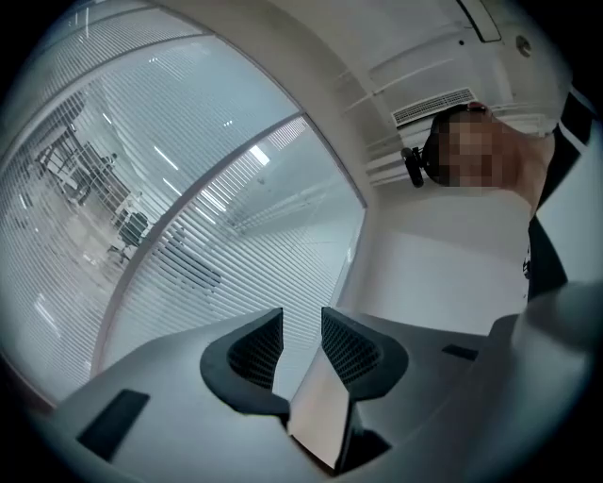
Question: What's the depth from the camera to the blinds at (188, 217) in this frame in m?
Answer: I'd say 0.386 m.

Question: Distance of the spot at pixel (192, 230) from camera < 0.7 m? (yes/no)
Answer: yes

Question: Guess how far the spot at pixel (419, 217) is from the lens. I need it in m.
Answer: About 1.115 m.

